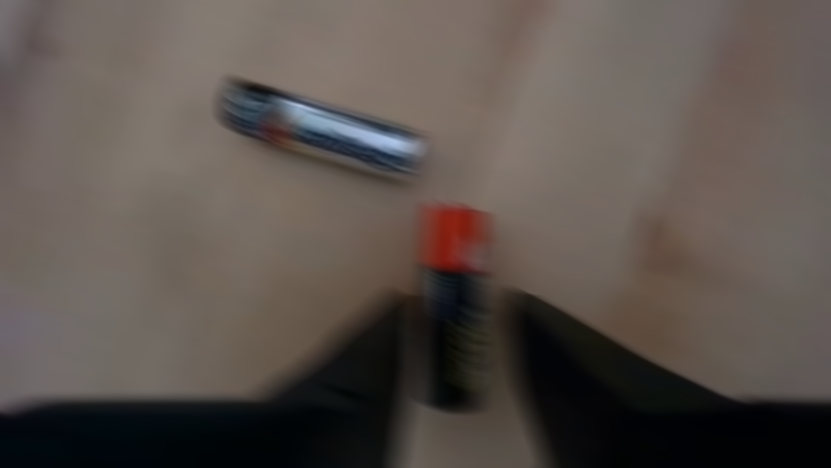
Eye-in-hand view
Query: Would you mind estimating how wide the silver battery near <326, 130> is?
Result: approx. 1.3 cm
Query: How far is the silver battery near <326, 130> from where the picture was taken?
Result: approx. 10.4 cm
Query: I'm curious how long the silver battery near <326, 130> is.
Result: approx. 4.9 cm
